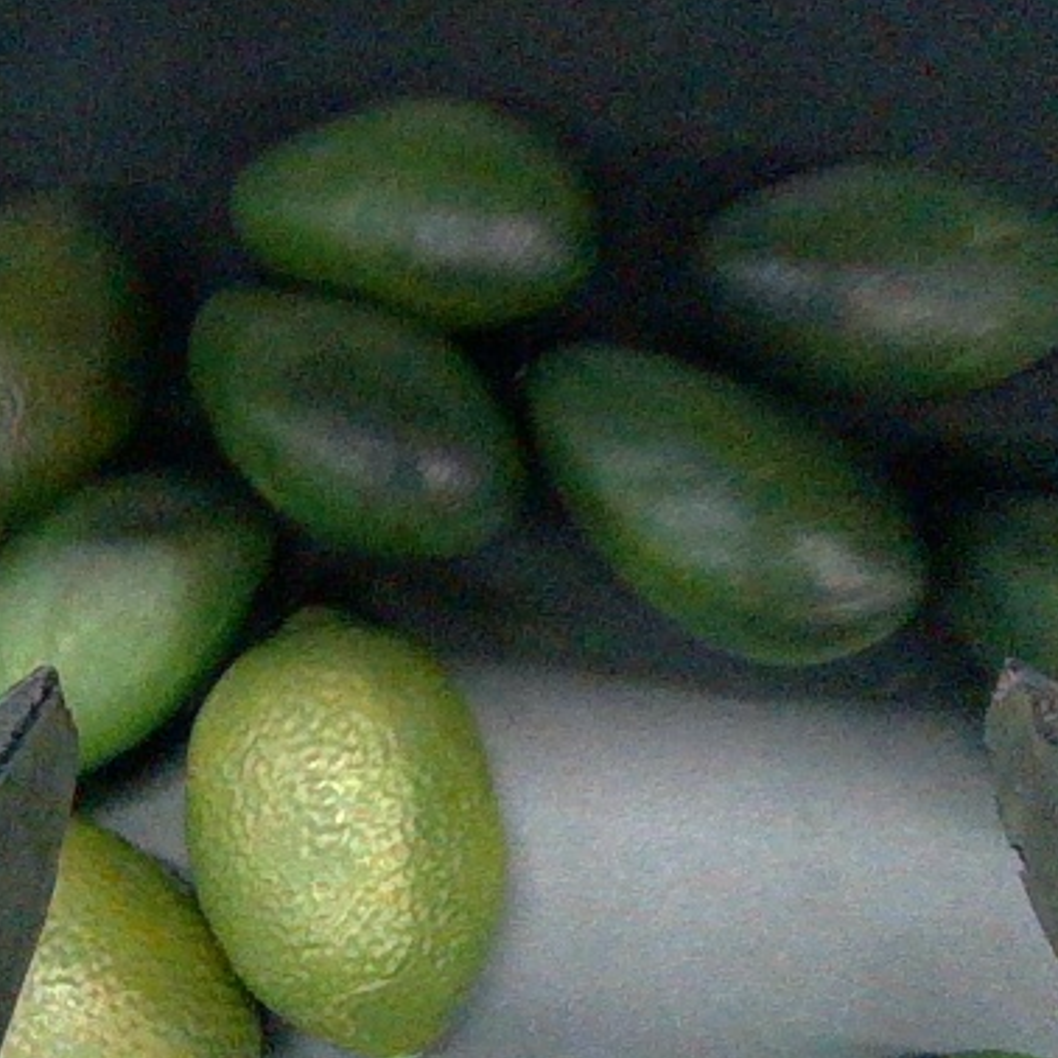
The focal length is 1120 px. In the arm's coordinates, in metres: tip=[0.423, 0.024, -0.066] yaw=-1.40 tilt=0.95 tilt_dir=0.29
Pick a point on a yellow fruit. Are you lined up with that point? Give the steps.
Yellow fruit: at (348, 855)
Where the gripper would land, going straight down: (556, 841)
Gap right in the image ~ -0.036 m
Gap up in the image ~ -0.006 m
Image right, in the arm's axes = (cos(yaw), sin(yaw)) = (cos(-1.40), sin(-1.40)) = (0.170, -0.985)
Image up, in the arm's axes = (-sin(yaw), cos(yaw)) = (0.985, 0.170)
Move = gap right * image right + gap up * image up = -0.036 * (0.170, -0.985) + (-0.006) * (0.985, 0.170) = (-0.012, 0.034) m
Goal = tip + move = (0.423, 0.024) + (-0.012, 0.034) = (0.411, 0.058) m
Length of the move = sqrt((-0.012)**2 + 0.034**2) = 0.036 m
Lined up (within 0.02 m)? 0.036 >= 0.02, so no
